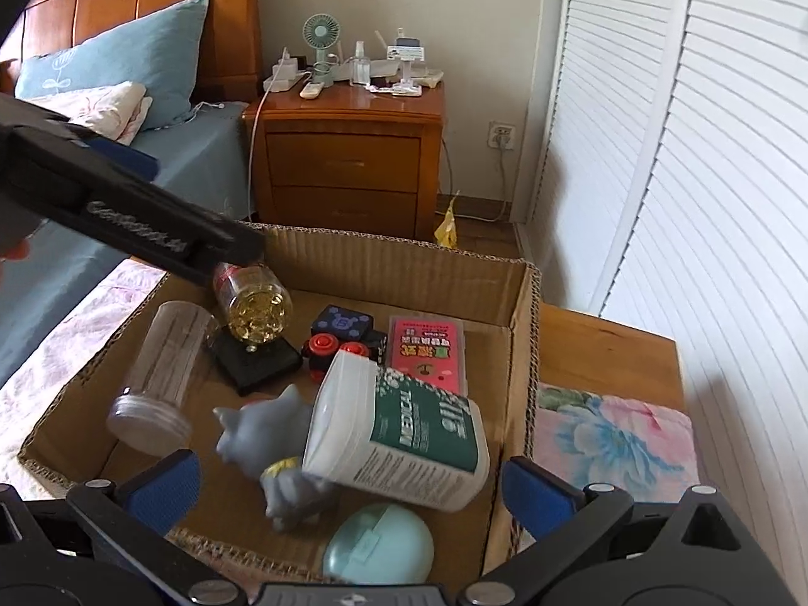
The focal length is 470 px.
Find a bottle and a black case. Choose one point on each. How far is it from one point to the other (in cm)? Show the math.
Bottle: pixel (253, 301), depth ≈ 30.2 cm
Black case: pixel (257, 360), depth ≈ 31.7 cm
Difference across the image ≈ 3.9 cm
Depth difference = 31.7 - 30.2 = 1.5 cm
Total distance = √(difference across the image² + depth difference²) = √(3.9² + 1.5²) = 4.2 cm
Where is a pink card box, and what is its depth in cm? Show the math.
Position in the image: (428, 352)
Opposite edges: (387, 351), (463, 357)
Span in the image = √((463 - 387)² + (357 - 351)²) = 76 px
Actual span ≈ 5.3 cm
Distance from the camera = focal length × actual span / span in the image = 470 × 5.3 / 76 = 32.8 cm
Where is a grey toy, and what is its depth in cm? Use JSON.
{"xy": [275, 452], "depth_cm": 23.6}
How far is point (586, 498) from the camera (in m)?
0.089
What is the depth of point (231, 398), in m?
0.306
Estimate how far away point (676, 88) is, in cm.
43.4
